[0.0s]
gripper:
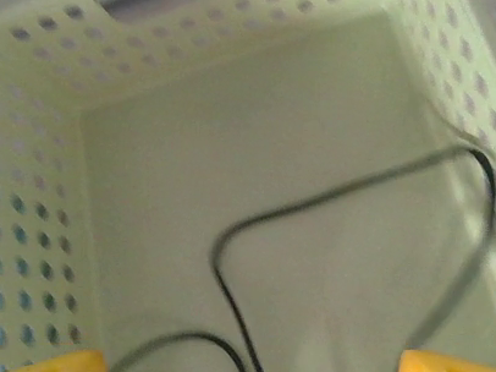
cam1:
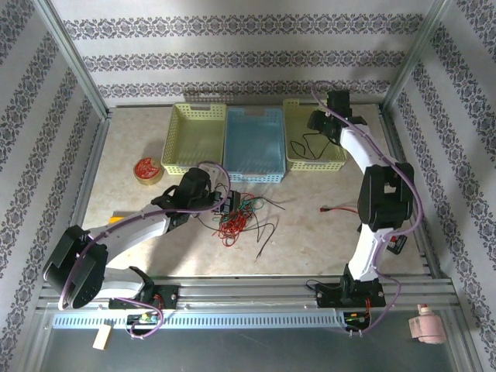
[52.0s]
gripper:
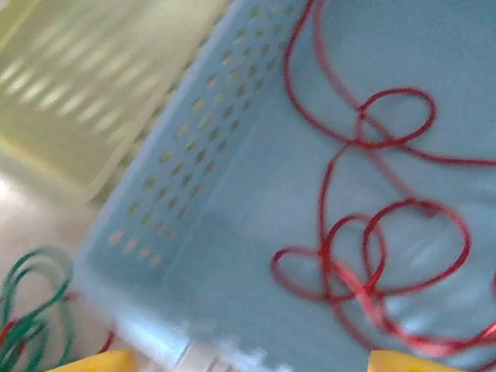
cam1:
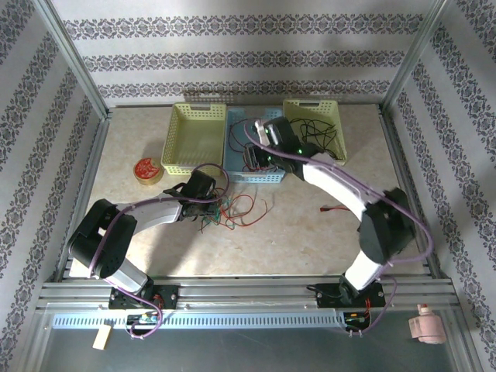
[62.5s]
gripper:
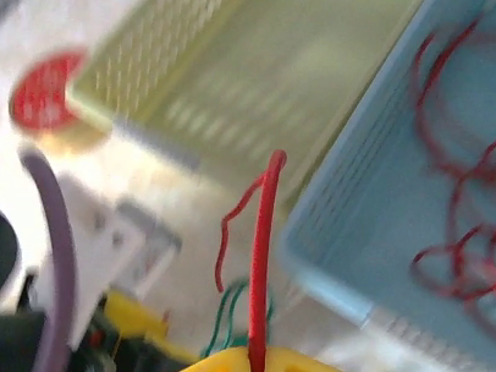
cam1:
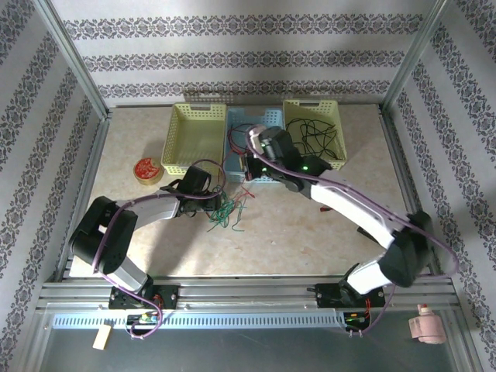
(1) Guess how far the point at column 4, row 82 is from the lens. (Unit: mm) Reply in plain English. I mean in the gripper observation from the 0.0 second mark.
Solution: The camera is 230 millimeters from the point at column 4, row 82.
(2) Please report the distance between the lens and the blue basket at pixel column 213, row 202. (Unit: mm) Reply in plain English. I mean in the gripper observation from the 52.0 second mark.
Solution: It's 291 millimeters away.
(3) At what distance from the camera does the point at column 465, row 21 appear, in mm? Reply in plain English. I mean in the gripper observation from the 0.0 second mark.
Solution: About 170 millimeters from the camera.
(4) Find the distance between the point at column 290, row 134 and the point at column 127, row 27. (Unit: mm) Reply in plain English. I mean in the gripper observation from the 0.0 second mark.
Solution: Roughly 98 millimeters.
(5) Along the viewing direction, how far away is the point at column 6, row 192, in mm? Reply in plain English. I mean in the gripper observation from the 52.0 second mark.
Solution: The camera is 324 millimeters from the point at column 6, row 192.
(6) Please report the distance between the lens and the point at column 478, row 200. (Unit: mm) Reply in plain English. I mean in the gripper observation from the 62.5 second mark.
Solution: Around 332 millimeters.
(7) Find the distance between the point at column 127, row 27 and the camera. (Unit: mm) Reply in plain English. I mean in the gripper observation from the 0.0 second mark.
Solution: 239 millimeters, roughly.
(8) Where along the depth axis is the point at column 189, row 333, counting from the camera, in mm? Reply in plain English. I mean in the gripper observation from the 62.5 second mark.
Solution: Roughly 345 millimeters.
